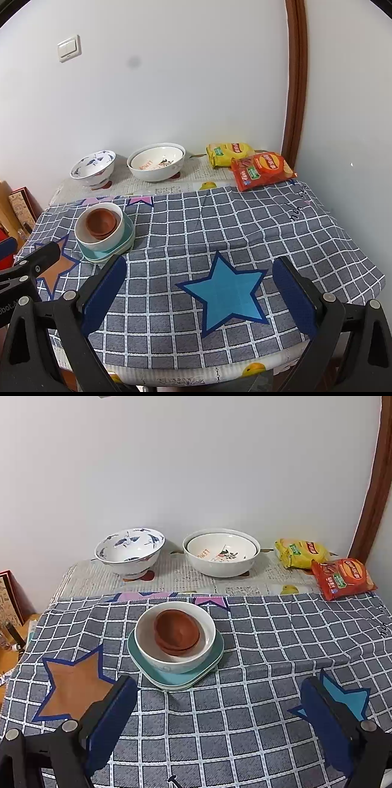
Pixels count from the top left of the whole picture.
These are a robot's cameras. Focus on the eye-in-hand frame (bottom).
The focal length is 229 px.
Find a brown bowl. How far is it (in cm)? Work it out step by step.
Position in the image: (177, 632)
Edges: (155, 640), (196, 620)
Span in pixels = sqrt((196 - 155)^2 + (640 - 620)^2) = 46 px
True span ≈ 7.3 cm
Distance = focal length * true span / span in pixels = 229 * 7.3 / 46 = 36.3 cm
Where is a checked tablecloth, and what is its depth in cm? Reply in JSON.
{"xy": [260, 730], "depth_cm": 30.1}
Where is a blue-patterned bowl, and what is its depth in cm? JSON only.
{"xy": [130, 552], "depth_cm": 58.7}
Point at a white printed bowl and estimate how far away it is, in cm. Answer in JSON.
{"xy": [222, 552], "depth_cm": 63.0}
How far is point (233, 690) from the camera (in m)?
0.348
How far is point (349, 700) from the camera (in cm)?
33.2
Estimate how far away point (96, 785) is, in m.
0.215
